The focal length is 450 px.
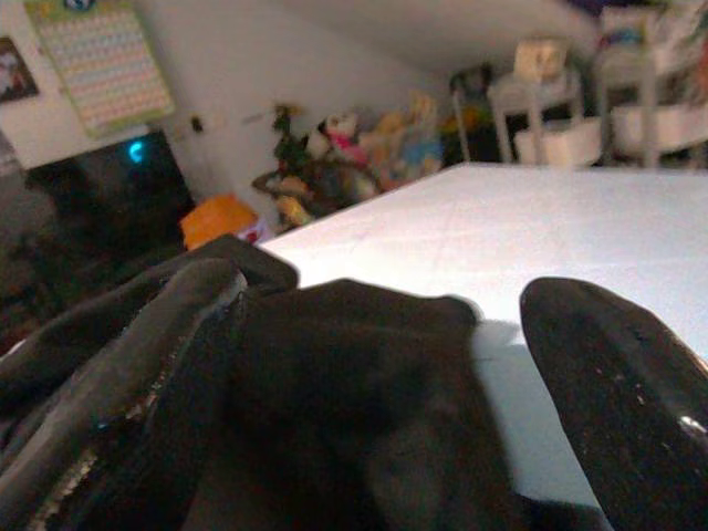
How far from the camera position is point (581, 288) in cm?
8.5

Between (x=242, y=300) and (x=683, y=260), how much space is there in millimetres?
335

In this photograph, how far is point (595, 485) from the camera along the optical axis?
0.075 meters

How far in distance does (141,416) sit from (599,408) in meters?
0.069

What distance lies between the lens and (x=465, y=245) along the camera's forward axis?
48.3 cm

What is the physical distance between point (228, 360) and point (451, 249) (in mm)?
413

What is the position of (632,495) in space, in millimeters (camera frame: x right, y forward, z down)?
(40, 66, 34)

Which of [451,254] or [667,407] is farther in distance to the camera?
[451,254]

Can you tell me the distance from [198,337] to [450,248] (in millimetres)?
433

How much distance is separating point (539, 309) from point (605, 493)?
0.111ft

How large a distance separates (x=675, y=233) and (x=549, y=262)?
0.096 metres

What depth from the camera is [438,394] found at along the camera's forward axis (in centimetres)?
16.2

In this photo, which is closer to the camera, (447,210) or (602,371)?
(602,371)

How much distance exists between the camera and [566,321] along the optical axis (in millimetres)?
81

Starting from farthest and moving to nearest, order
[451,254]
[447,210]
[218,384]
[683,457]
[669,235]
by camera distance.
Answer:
1. [447,210]
2. [451,254]
3. [669,235]
4. [218,384]
5. [683,457]

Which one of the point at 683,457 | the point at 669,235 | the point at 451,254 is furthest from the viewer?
the point at 451,254

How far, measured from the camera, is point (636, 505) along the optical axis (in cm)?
6.6

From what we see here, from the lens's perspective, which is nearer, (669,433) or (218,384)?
(669,433)

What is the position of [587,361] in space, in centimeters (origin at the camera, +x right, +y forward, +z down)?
(3.8, 7.5, 1.6)

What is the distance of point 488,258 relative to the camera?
42.8 centimetres

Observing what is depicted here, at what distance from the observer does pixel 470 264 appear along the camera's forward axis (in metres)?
0.427

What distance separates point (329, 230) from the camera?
0.744m

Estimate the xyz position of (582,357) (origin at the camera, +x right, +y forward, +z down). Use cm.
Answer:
(3.8, 7.7, 1.6)
